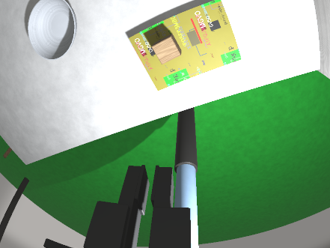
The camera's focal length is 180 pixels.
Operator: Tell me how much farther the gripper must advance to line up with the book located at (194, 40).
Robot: 34 centimeters
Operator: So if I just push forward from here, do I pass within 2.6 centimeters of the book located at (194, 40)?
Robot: No
